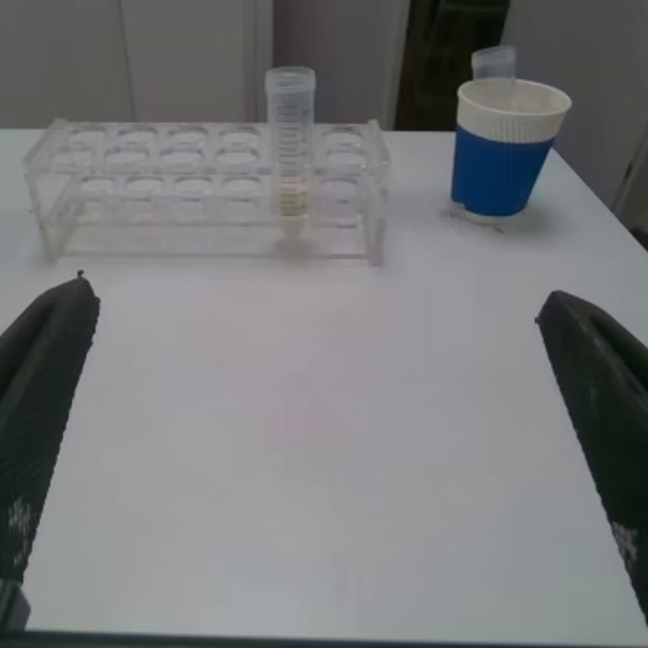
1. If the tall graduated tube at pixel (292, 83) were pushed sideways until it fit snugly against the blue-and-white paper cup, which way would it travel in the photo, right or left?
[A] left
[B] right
[B]
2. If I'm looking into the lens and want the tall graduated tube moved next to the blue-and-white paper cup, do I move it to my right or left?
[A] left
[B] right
[A]
